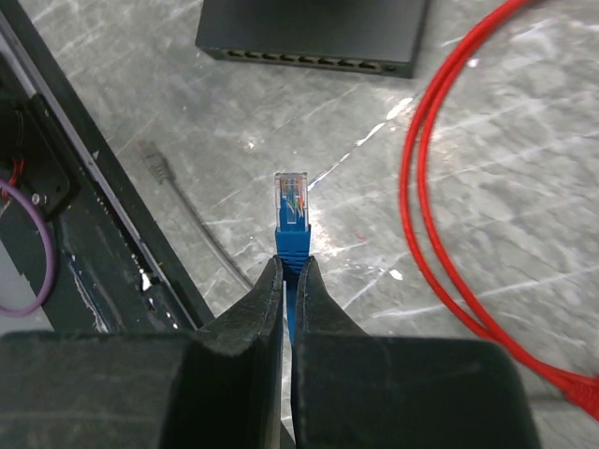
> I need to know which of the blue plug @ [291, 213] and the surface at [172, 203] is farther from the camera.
the surface at [172, 203]
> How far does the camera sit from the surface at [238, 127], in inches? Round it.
~11 in
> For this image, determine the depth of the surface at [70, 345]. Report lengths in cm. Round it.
~3 cm
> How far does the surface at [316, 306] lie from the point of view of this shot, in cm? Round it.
~9 cm
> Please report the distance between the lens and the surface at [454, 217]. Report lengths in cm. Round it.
~23 cm
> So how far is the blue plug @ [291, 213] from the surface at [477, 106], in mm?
~160 mm
